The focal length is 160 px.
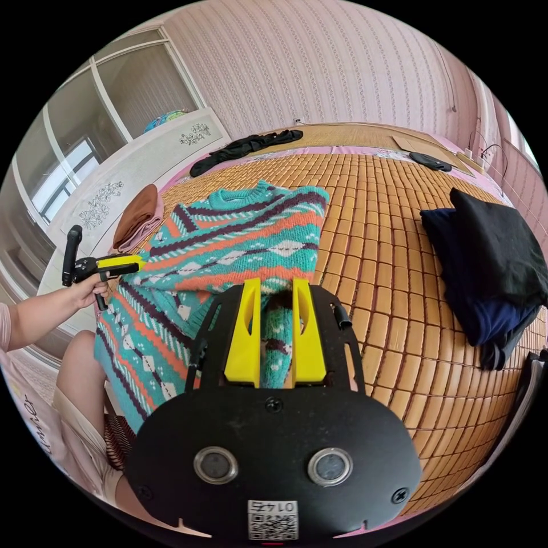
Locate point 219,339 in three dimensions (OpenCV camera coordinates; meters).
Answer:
(-0.028, 0.030, 0.073)

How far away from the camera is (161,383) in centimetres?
18.4

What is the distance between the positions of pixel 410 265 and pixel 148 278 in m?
0.491

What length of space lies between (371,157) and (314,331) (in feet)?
2.194

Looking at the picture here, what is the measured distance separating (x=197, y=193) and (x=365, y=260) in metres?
0.748

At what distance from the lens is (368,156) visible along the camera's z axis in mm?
430

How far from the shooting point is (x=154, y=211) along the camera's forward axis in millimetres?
562

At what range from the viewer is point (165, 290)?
0.261m

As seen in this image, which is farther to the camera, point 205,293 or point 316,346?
point 205,293

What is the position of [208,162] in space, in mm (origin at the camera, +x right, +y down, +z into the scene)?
(-471, -813, 879)

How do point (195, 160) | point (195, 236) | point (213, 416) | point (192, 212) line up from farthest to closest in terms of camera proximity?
point (195, 160) → point (192, 212) → point (195, 236) → point (213, 416)

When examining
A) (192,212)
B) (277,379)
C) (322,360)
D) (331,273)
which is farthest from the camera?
(192,212)

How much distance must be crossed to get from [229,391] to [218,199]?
0.516 metres

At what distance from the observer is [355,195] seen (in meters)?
0.317

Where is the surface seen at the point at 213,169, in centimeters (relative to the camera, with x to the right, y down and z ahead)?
(-40.0, -70.6, 84.6)

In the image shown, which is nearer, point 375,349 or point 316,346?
point 316,346

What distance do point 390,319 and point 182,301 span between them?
1.038ft

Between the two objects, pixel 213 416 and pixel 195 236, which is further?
pixel 195 236

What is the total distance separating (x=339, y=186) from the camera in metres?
0.348

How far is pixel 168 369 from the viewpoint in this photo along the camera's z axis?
0.639 ft

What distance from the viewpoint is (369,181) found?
1.097ft

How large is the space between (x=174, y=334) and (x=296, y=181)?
0.478 metres

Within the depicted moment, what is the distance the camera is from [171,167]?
1.095 metres
